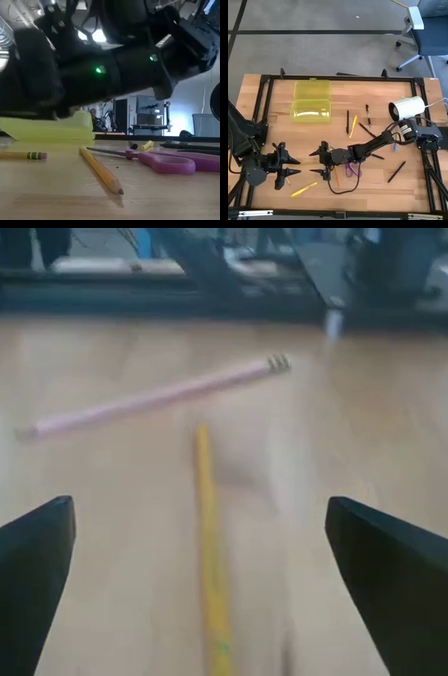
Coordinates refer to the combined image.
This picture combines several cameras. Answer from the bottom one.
the wooden orange pencil at <205, 538> less than 100 mm from the end effector fingertips Answer: Yes.
